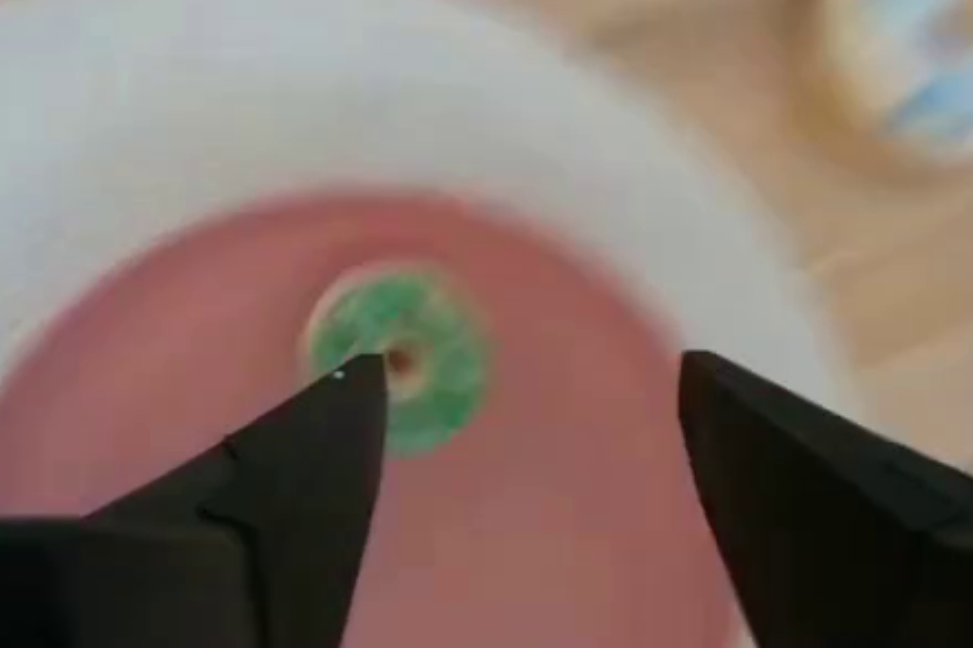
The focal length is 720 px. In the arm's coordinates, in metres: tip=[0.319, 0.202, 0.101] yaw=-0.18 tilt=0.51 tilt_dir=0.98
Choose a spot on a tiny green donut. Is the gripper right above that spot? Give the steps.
Tiny green donut: pixel (392, 312)
Where the gripper would land: (446, 371)
Offset right in the picture ≈ -0.015 m
Offset up in the picture ≈ 0.015 m
Picture right, in the arm's axes = (cos(yaw), sin(yaw)) = (cos(-0.18), sin(-0.18)) = (0.984, -0.179)
Picture up, in the arm's axes = (-sin(yaw), cos(yaw)) = (0.179, 0.984)
Move = offset right * picture right + offset up * picture up = -0.015 * (0.984, -0.179) + 0.015 * (0.179, 0.984) = (-0.012, 0.017) m
Target = tip + move = (0.319, 0.202) + (-0.012, 0.017) = (0.307, 0.219) m
Distance to move = sqrt((-0.012)^2 + 0.017^2) = 0.021 m
Lined up (within 0.02 m)? 0.021 >= 0.02, so no
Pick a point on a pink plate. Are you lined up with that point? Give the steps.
Pink plate: pixel (540, 556)
Where the gripper would land: (446, 371)
Offset right in the picture ≈ 0.029 m
Offset up in the picture ≈ -0.053 m
Picture right, in the arm's axes = (cos(yaw), sin(yaw)) = (cos(-0.18), sin(-0.18)) = (0.984, -0.179)
Picture up, in the arm's axes = (-sin(yaw), cos(yaw)) = (0.179, 0.984)
Move = offset right * picture right + offset up * picture up = 0.029 * (0.984, -0.179) + (-0.053) * (0.179, 0.984) = (0.019, -0.057) m
Target = tip + move = (0.319, 0.202) + (0.019, -0.057) = (0.338, 0.145) m
Distance to move = sqrt(0.019^2 + (-0.057)^2) = 0.060 m
Lined up (within 0.02 m)? 0.060 >= 0.02, so no
